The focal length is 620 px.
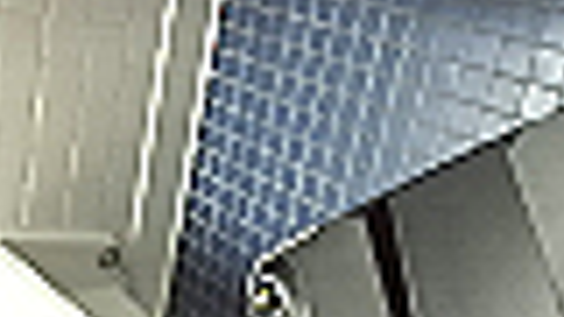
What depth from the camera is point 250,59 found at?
122.9cm

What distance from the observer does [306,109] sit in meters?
1.12

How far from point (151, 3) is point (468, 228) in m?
0.83

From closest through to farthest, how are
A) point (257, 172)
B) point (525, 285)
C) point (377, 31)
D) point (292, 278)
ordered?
point (525, 285) < point (292, 278) < point (377, 31) < point (257, 172)

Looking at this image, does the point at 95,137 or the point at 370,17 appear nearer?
the point at 370,17

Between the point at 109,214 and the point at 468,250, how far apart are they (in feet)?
2.88

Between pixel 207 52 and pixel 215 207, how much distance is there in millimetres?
328

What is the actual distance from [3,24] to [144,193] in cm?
45.4

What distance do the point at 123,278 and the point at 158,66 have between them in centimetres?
45.2

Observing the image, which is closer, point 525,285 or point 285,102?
point 525,285

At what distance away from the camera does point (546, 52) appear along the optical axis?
788mm

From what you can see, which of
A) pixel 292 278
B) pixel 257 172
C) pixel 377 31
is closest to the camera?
pixel 292 278

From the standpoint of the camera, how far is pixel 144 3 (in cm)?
121.4

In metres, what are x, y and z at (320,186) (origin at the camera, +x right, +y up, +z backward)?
(0.072, -0.051, -1.102)

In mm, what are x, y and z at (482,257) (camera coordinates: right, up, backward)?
(205, -101, -610)

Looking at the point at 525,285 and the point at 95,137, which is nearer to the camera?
the point at 525,285

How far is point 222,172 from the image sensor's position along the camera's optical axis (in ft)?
4.30

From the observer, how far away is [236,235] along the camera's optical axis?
1.28 m

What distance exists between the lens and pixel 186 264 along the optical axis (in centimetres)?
141.3

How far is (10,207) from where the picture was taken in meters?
1.16

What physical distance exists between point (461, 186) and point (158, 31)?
0.80m

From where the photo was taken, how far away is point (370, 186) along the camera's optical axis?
3.346 feet

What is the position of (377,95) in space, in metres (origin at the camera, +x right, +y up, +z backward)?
(0.158, 0.104, -1.002)
